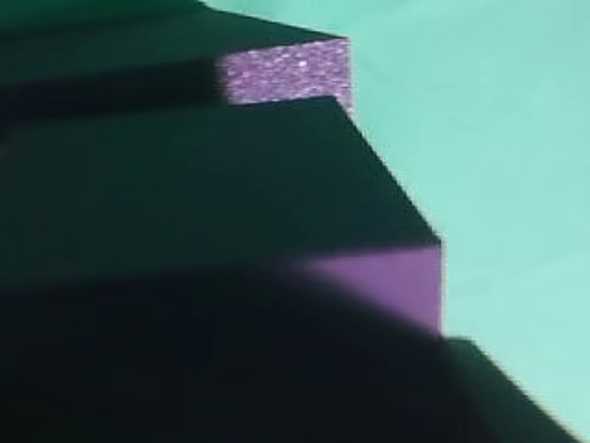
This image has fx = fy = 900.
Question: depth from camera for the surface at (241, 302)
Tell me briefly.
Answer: Close to 103 mm.

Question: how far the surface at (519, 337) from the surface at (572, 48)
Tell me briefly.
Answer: Somewhere around 102 mm.

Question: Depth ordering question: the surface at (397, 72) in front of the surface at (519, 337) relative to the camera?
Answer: Yes.

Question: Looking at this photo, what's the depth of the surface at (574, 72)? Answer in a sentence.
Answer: It's about 314 mm away.

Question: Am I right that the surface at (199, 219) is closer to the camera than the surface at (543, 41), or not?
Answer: Yes.

